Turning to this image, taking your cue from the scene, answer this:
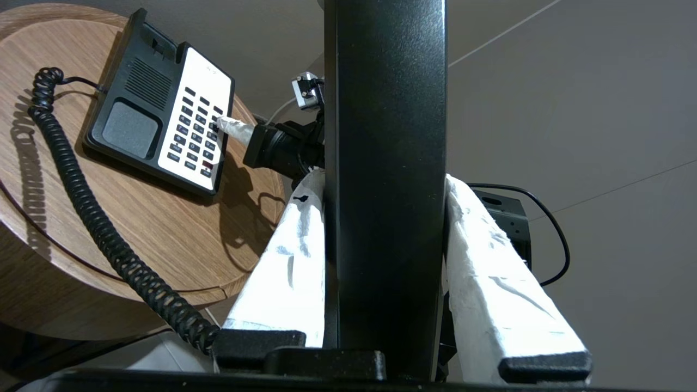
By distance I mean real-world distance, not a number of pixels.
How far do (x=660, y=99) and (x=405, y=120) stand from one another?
1.014 m

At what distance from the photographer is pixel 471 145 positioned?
3.393ft

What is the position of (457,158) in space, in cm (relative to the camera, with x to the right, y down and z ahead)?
(32.2, -12.4, 105.3)

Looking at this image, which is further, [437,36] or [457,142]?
[457,142]

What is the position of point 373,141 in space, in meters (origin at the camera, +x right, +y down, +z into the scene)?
(0.008, -0.019, 0.116)

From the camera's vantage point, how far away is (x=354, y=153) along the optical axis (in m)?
0.115

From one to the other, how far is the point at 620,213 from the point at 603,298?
0.210m

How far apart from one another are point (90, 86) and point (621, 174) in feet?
3.458

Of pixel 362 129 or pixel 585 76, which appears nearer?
pixel 362 129

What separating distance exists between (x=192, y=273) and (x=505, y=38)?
1.015m

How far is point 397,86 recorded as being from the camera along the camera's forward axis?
11.5 centimetres

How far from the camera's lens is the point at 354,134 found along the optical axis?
0.115 meters

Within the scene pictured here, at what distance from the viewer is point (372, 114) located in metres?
0.115

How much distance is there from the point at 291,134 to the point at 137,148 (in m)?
0.173

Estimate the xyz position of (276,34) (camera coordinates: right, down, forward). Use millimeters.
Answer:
(-157, -355, 758)

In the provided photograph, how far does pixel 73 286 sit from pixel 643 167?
42.71 inches

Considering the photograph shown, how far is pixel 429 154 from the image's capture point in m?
0.118

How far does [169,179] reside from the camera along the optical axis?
425mm

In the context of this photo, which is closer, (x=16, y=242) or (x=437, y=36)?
(x=437, y=36)

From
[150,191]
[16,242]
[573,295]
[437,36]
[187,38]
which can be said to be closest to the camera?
[437,36]

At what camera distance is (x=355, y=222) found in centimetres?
11.8

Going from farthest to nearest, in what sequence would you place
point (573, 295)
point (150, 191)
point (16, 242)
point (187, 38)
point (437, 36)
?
point (573, 295) → point (187, 38) → point (150, 191) → point (16, 242) → point (437, 36)

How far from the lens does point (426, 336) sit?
0.407 ft
